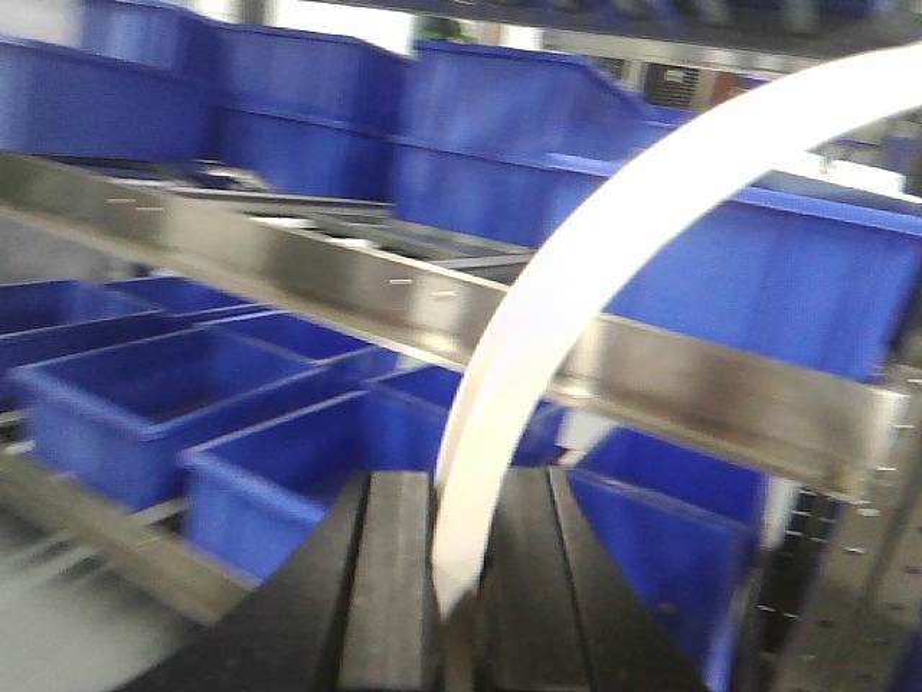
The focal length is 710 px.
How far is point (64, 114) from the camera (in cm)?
125.2
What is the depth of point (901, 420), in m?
0.611
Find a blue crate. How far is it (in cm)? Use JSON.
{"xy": [113, 411], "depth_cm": 122.0}
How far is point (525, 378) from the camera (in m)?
0.092
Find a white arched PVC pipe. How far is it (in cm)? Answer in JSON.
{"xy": [680, 179], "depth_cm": 8.9}
